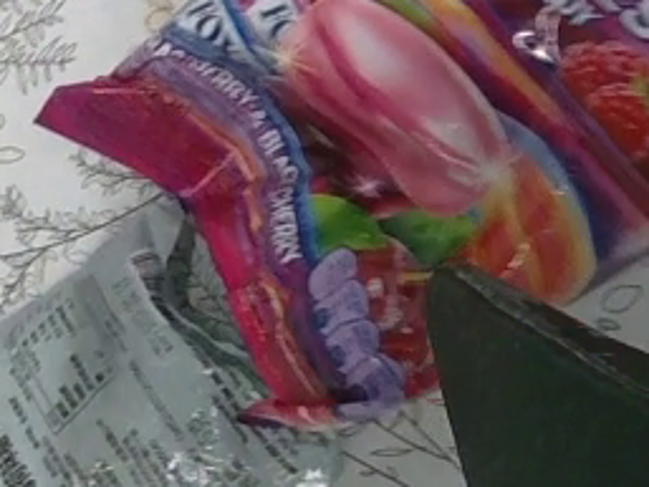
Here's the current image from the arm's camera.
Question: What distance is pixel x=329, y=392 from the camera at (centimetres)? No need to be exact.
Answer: roughly 20 cm

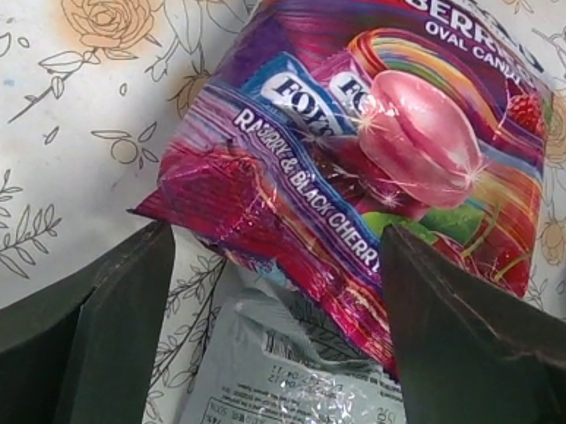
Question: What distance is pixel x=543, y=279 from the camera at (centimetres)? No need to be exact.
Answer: roughly 25 cm

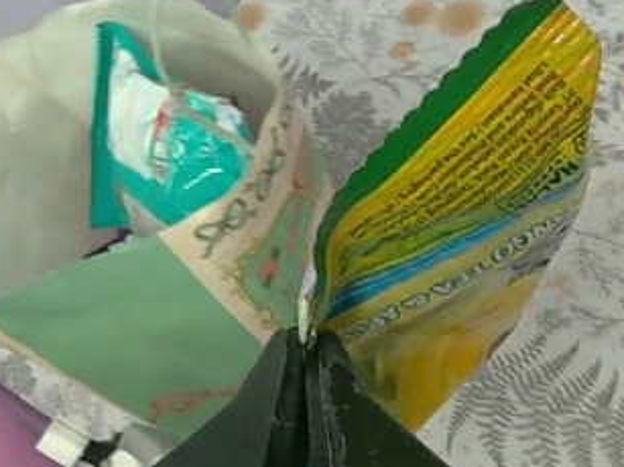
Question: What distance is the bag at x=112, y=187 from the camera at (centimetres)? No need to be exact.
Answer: roughly 48 cm

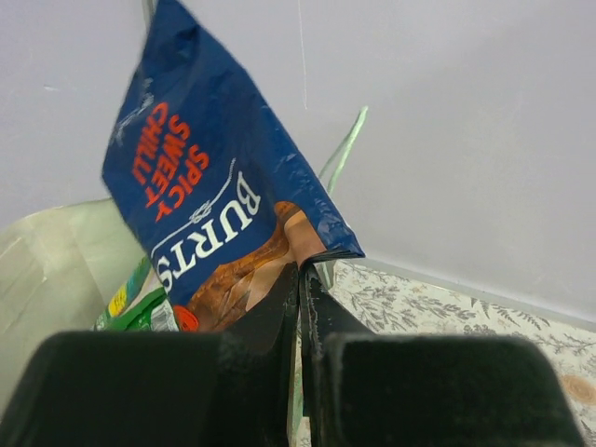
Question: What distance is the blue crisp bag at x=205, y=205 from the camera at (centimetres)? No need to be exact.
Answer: roughly 17 cm

